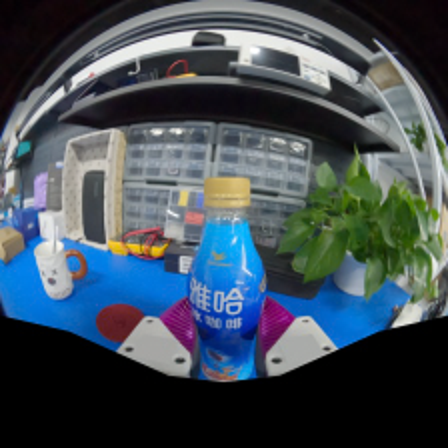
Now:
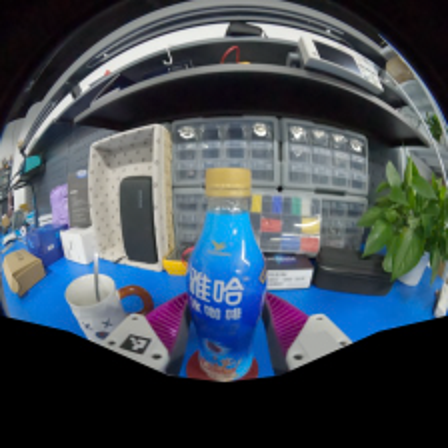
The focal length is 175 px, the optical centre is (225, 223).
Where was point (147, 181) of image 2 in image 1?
[101, 174]
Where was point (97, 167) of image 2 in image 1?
[70, 160]
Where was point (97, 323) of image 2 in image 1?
[48, 270]
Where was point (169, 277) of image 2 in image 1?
[112, 255]
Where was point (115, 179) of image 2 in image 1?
[83, 171]
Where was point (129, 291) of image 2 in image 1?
[72, 253]
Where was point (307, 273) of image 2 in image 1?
hidden
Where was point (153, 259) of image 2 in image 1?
[102, 239]
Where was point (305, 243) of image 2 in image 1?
hidden
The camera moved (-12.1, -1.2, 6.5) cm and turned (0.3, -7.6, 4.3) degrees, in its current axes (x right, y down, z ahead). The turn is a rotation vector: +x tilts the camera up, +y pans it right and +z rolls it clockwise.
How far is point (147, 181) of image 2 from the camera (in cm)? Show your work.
Same point in image 1: (101, 174)
Lens distortion: too large to triangulate
Depth by eye: about 35.2 cm
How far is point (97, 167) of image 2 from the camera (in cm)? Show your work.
Same point in image 1: (70, 160)
Lens distortion: too large to triangulate
Depth by eye: about 38.7 cm
